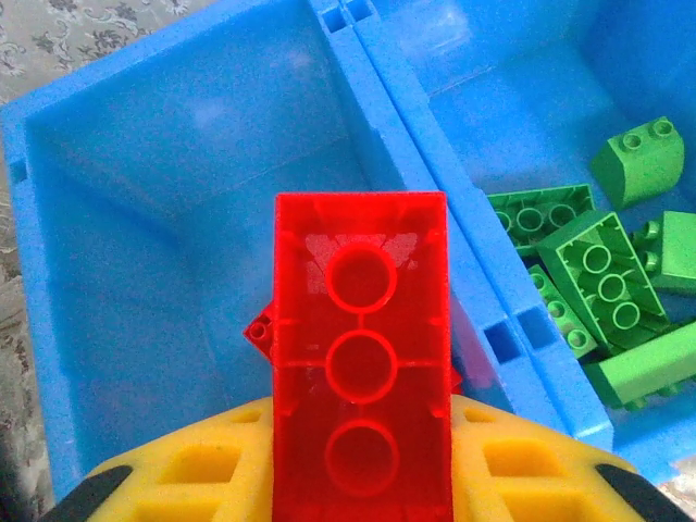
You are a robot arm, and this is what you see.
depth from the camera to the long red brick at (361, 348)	3 inches
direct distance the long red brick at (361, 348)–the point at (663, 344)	7 inches
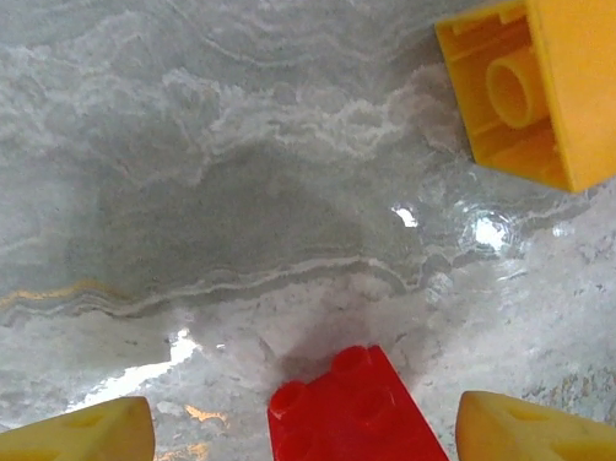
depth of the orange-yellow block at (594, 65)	3 inches
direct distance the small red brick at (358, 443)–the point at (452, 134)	3 inches
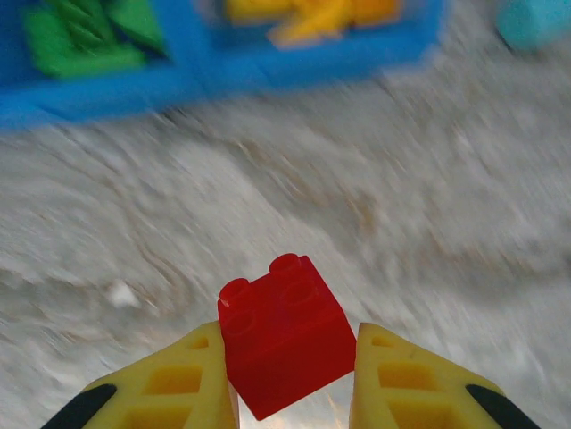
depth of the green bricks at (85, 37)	10 inches
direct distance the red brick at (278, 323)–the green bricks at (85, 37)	11 inches
